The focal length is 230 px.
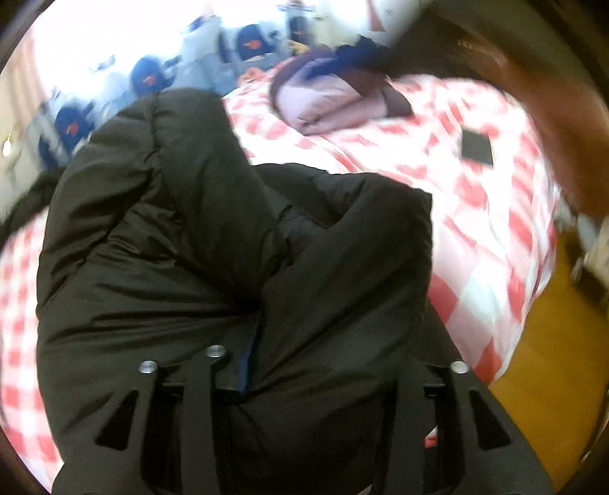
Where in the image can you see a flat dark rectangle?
[478, 147]

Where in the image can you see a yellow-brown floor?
(548,366)

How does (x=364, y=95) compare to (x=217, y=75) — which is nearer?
(x=364, y=95)

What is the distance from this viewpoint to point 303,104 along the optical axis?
1.494 ft

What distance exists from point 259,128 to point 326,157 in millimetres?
217

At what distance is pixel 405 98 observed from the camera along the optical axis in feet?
1.490

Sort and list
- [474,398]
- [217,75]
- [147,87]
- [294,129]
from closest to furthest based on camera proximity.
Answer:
1. [474,398]
2. [294,129]
3. [147,87]
4. [217,75]

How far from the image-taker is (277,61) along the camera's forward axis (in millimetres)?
986

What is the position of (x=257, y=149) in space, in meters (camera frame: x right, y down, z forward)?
(-0.080, -0.175, 0.380)

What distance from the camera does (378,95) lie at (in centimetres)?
45.4

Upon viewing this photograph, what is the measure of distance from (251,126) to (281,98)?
0.377 ft

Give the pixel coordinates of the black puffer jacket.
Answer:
(213, 244)

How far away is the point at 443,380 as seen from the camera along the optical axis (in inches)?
2.25

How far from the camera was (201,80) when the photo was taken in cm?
82.9

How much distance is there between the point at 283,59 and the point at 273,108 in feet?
2.790

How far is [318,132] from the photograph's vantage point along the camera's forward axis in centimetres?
40.0

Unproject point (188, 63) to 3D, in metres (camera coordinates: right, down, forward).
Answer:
(-0.529, -0.853, 0.726)

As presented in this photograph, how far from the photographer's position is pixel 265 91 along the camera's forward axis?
1.959 ft

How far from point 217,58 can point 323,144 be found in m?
0.975

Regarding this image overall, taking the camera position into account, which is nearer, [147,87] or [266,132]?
[266,132]
